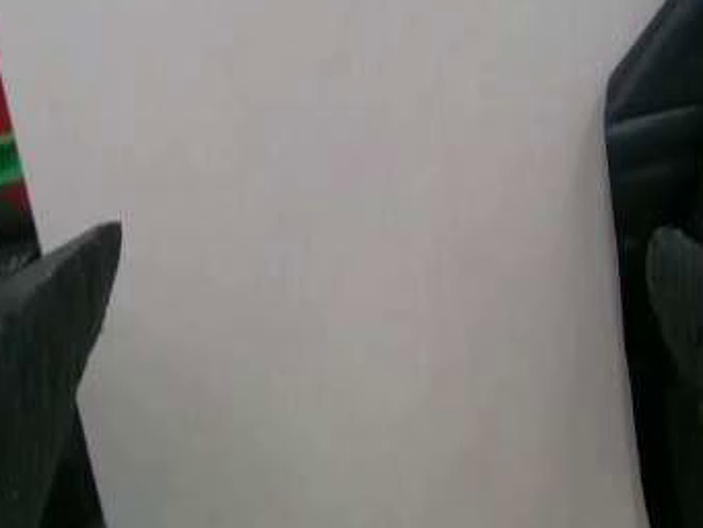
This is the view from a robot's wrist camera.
Taking depth into account, the spot at pixel x=603, y=15 and the spot at pixel x=186, y=56 are 28.8 cm apart.
In the real scene, the spot at pixel x=277, y=479 and the spot at pixel x=580, y=372 are separated by 24.3 cm, point to point.
Judging by eye, the spot at pixel x=580, y=372 is 49.7 cm from the camera.
Between the spot at pixel x=390, y=465 and the spot at pixel x=603, y=15, the one that comes first in depth is the spot at pixel x=603, y=15.
Measured from the camera, the closer of the spot at pixel x=277, y=479 and the spot at pixel x=549, y=73 is the spot at pixel x=549, y=73.
A string stretched from the spot at pixel x=549, y=73 to the spot at pixel x=390, y=465 would measure 25.0 cm.
